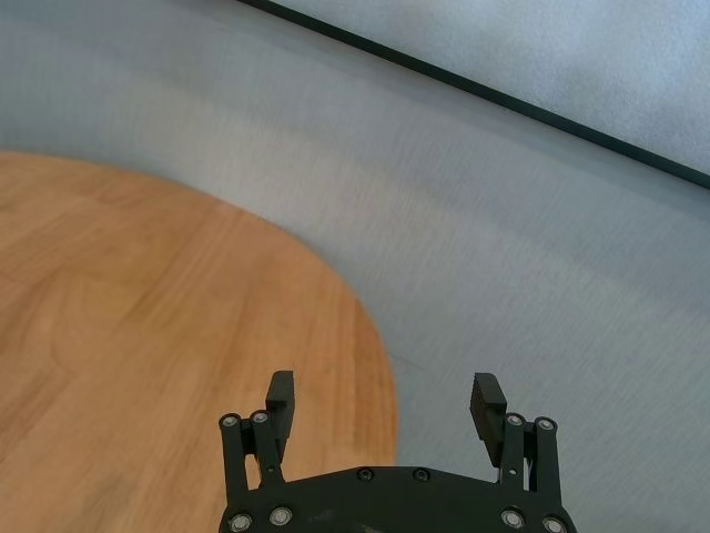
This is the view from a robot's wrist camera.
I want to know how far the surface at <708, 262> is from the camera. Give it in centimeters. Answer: It's about 47.1 cm away.
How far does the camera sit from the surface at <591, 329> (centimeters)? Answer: Its depth is about 53.7 cm.
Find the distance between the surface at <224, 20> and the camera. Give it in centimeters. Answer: Somewhere near 50.5 cm.
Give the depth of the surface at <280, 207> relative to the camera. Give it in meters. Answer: That's 0.582 m.
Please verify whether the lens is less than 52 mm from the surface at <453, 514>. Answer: No.
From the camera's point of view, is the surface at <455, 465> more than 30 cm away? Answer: Yes.
